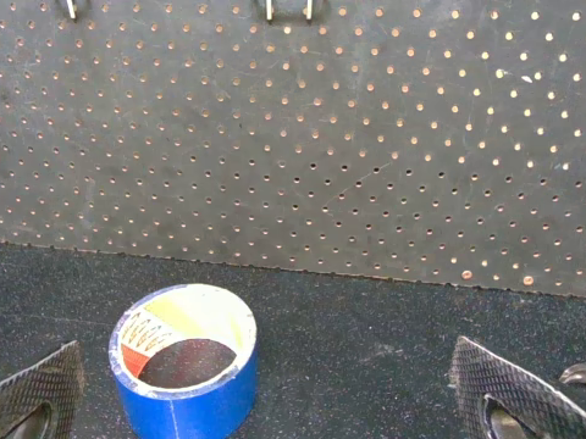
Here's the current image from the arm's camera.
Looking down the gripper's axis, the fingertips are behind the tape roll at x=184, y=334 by 14.7 cm.
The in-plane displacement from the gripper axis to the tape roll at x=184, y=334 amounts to 6.4 cm left and 13.9 cm down.
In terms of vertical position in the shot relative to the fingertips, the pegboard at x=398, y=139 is further up.
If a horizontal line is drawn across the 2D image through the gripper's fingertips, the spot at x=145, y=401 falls below it.
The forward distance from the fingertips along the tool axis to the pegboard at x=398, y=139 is 23.6 cm.
